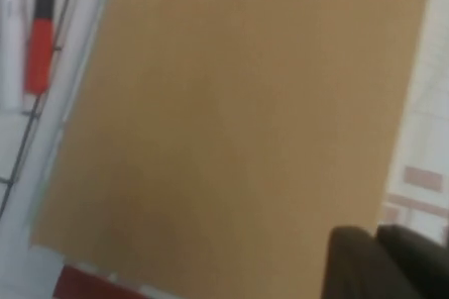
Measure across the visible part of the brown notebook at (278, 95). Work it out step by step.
True size ≈ 14.6 cm
Opposite edges: (97, 39), (397, 132)
Size in pixels = √((397 - 97)² + (132 - 39)²) = 314 px
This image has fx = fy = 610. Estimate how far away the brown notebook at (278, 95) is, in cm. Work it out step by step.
Distance from the camera = focal length · true size / size in pixels = 610 · 14.6 / 314 = 28.4 cm
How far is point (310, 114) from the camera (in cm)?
26.0
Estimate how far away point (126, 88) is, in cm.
29.5
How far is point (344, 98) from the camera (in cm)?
25.7
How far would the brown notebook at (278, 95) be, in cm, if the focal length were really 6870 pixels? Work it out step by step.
Distance from the camera = focal length · true size / size in pixels = 6870 · 14.6 / 314 = 319.4 cm
